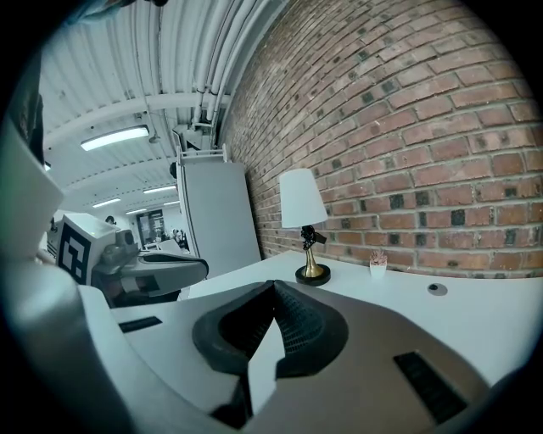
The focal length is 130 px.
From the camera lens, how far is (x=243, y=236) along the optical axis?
1043mm

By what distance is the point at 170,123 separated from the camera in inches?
66.27

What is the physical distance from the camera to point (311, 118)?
483 mm

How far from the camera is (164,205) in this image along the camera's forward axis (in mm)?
2977

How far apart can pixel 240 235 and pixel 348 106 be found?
3.411 feet

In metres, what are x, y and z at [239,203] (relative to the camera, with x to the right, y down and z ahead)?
(-0.288, -0.120, 1.049)

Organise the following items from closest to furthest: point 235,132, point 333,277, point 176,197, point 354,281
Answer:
point 354,281
point 333,277
point 235,132
point 176,197

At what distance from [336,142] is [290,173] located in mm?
245

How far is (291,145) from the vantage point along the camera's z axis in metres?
0.630

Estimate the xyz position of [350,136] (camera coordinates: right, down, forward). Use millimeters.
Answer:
(272, -286, 372)

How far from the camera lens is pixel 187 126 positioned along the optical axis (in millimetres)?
1878

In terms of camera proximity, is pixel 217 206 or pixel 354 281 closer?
pixel 354 281

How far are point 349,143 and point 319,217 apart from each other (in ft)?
0.975

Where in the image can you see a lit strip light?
(115, 136)

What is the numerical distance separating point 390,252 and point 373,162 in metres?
0.299

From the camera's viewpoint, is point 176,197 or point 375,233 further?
point 176,197

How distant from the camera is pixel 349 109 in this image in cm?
34.0

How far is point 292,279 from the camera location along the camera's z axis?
0.466 metres
